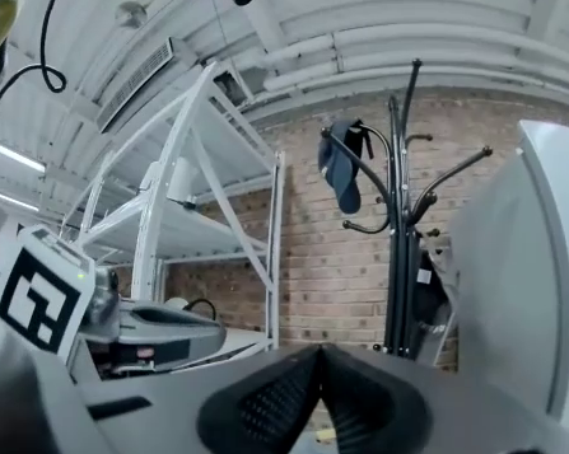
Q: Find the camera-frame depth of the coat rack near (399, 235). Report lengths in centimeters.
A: 34.1 centimeters.
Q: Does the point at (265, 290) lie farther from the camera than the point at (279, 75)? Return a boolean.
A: False
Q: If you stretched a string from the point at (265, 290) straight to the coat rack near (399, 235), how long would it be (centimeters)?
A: 77.9 centimeters.
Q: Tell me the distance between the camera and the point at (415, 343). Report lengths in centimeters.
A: 31.9 centimeters.
